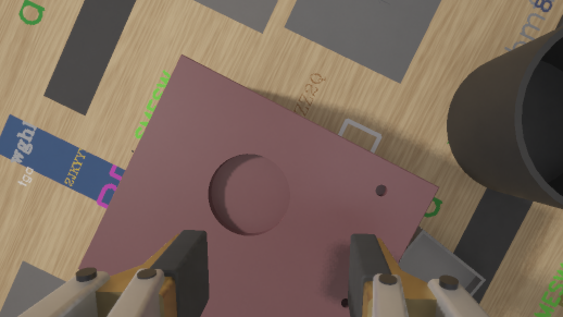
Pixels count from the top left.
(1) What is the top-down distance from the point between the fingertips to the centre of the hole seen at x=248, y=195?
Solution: 2.6 cm.
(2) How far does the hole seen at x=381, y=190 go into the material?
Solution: 0.5 cm.
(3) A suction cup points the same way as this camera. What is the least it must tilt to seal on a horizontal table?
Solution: 6 deg.
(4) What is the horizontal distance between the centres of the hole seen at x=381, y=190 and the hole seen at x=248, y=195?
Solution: 6.0 cm.
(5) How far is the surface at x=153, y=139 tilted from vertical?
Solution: 90 deg.
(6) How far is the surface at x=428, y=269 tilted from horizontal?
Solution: 0 deg.
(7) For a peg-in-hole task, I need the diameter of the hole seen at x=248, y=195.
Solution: 3.7 cm.
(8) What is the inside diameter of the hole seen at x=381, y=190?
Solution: 0.5 cm.
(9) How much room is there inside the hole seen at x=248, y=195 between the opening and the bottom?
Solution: 0.5 cm.
